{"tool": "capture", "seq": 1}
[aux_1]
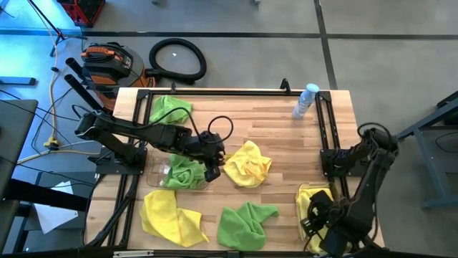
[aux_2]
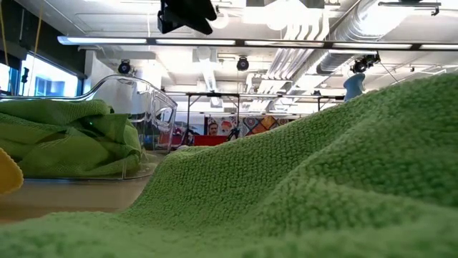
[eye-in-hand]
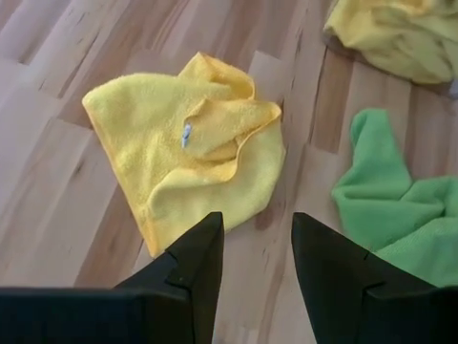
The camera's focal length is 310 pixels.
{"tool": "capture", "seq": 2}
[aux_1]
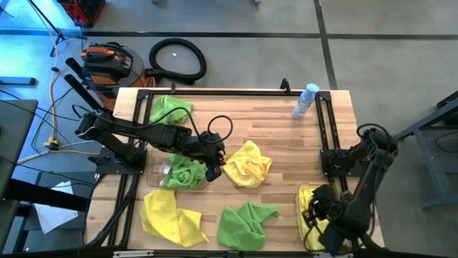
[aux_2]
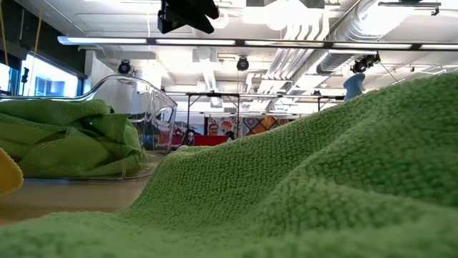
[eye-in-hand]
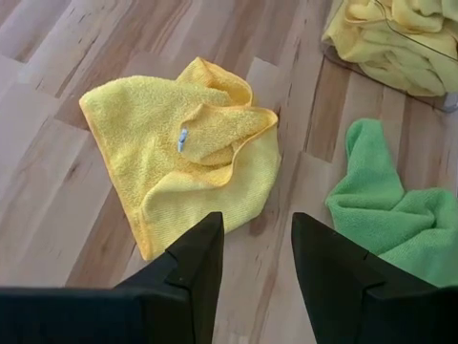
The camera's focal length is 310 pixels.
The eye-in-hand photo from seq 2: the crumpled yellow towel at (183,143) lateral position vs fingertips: 6 cm to the left.
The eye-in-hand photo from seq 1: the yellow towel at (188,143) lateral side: Left.
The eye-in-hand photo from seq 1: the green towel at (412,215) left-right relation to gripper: Right.
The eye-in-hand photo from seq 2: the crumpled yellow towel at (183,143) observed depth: 31 cm.
